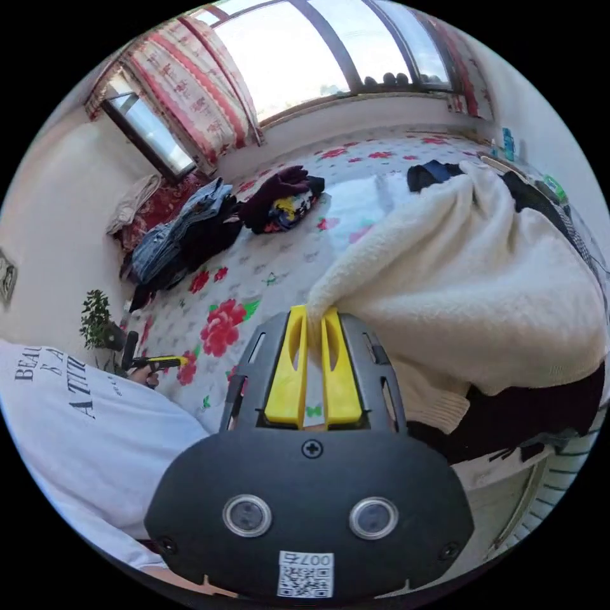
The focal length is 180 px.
Give me the depth of the surface at column 173, row 298. (in cm)
79.1 centimetres.
How far away from the viewer does the surface at column 232, row 281 sit in cm?
61.2 centimetres.
Depth to the surface at column 284, row 405, please. (in cm)
6.3 centimetres.
